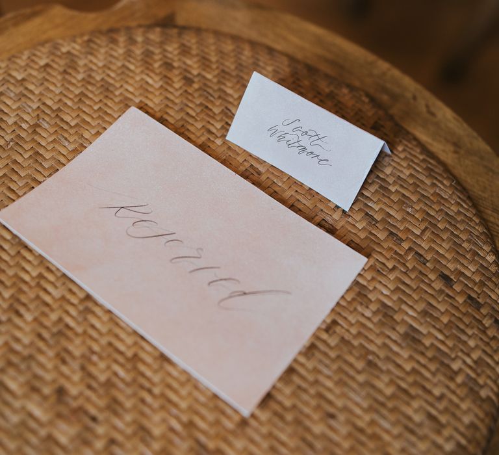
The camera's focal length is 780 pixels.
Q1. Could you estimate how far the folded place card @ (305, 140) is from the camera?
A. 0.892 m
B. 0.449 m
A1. B

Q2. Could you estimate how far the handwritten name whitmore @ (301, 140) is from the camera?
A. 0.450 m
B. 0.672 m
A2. A

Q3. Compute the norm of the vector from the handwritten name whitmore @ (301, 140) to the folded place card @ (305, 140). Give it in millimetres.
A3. 2 mm

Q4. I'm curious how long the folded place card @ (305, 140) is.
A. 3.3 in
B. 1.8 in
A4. A

